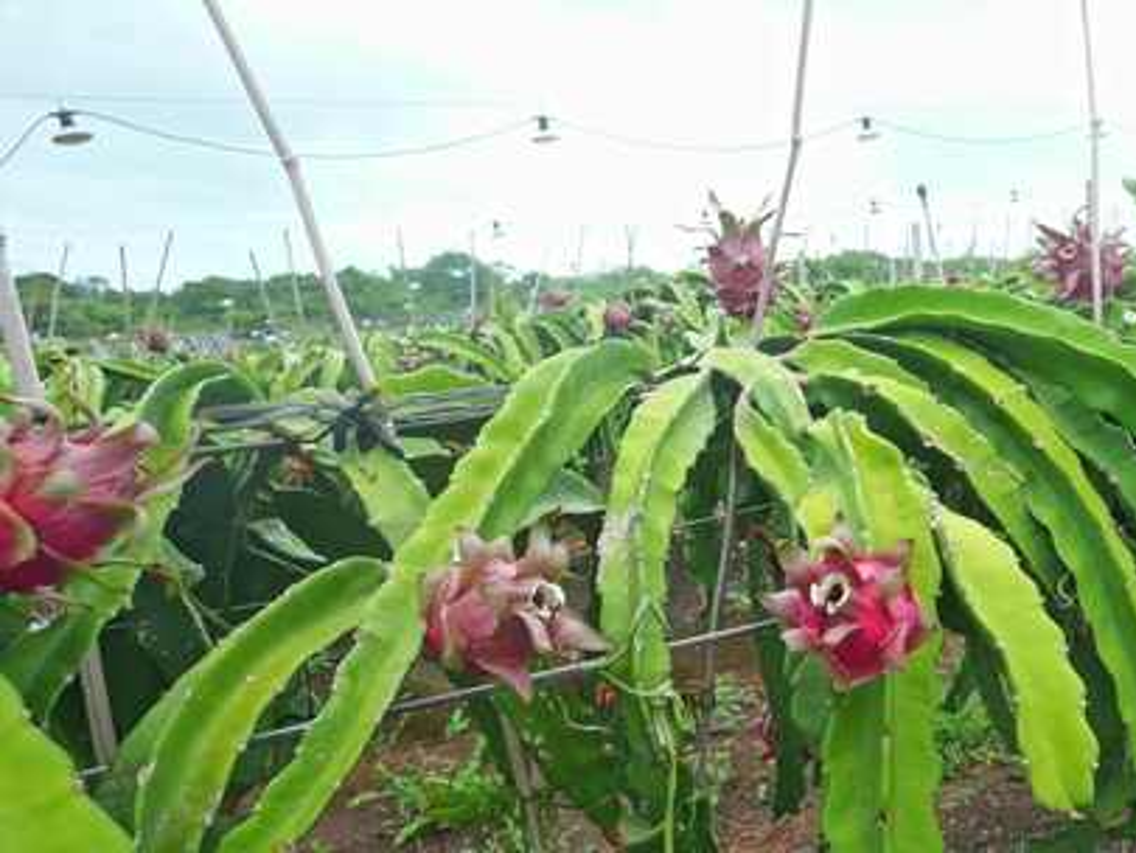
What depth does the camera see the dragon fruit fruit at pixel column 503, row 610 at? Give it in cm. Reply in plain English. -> In this image, the depth of the dragon fruit fruit at pixel column 503, row 610 is roughly 124.1 centimeters.
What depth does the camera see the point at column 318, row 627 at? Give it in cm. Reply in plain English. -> In this image, the depth of the point at column 318, row 627 is roughly 129.6 centimeters.
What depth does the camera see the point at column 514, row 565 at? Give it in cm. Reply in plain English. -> In this image, the depth of the point at column 514, row 565 is roughly 125.9 centimeters.
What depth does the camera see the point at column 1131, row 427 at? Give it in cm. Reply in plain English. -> In this image, the depth of the point at column 1131, row 427 is roughly 153.1 centimeters.
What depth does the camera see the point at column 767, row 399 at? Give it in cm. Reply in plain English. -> In this image, the depth of the point at column 767, row 399 is roughly 148.1 centimeters.
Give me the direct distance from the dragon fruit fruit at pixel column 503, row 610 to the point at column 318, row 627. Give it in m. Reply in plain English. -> Measured point to point, the dragon fruit fruit at pixel column 503, row 610 and the point at column 318, row 627 are 0.137 meters apart.
